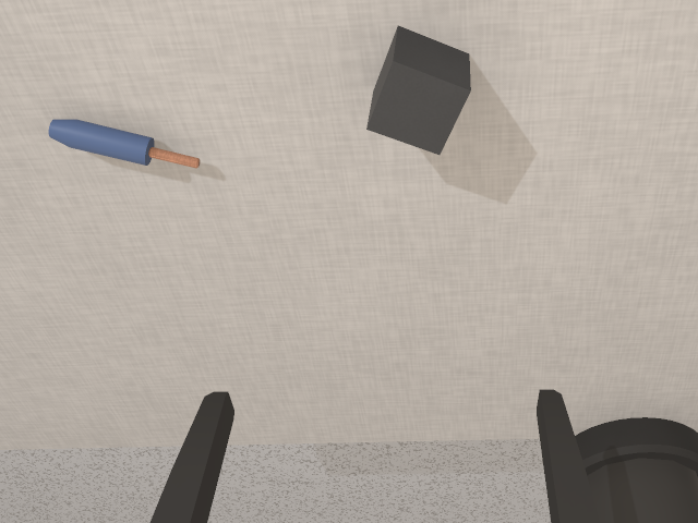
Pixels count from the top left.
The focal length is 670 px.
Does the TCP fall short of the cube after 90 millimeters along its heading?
yep
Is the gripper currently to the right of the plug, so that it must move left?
yep
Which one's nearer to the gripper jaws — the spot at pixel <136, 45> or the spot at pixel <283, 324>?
the spot at pixel <136, 45>
